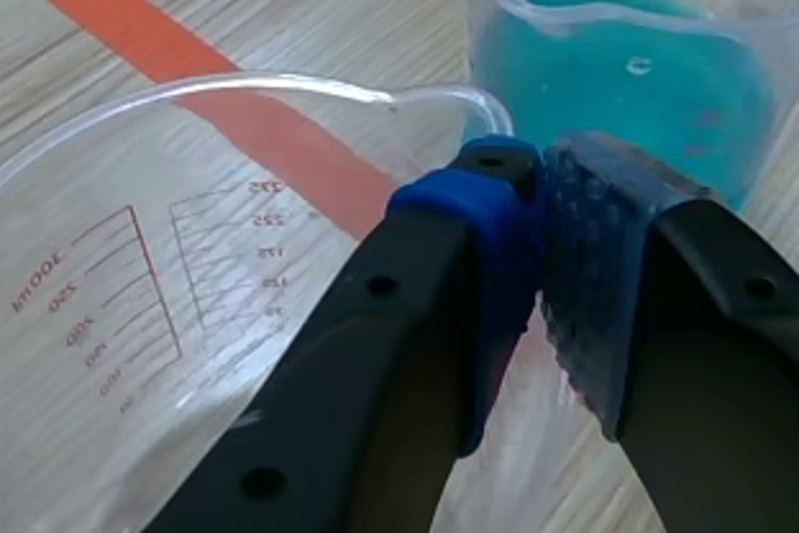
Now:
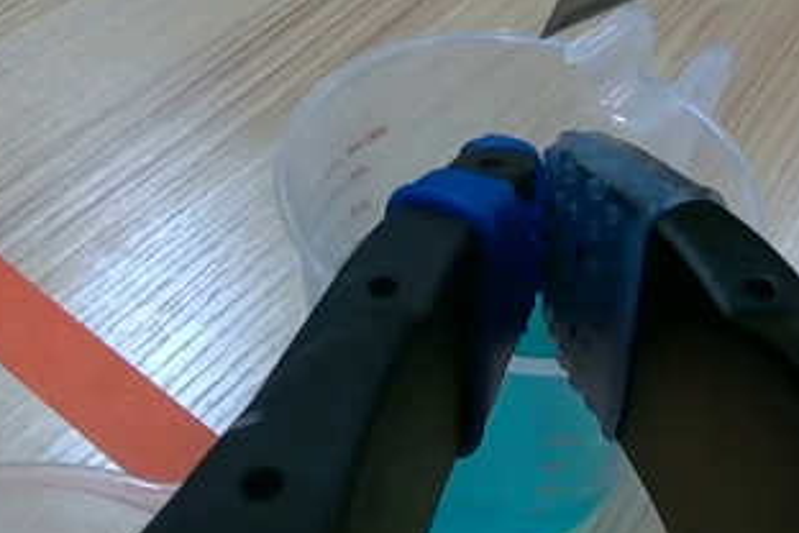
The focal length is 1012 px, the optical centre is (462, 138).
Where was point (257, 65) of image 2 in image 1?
out of view
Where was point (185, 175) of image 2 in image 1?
out of view
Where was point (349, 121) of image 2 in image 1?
out of view
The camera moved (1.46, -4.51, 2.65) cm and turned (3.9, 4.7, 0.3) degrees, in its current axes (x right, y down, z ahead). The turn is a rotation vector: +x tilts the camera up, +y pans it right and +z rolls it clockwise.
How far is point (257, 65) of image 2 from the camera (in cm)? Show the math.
Match in image 1: out of view, so can't triangulate
Depth ≈ 33.5 cm
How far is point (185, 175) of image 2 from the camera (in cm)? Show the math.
Match in image 1: out of view, so can't triangulate
Depth ≈ 29.8 cm
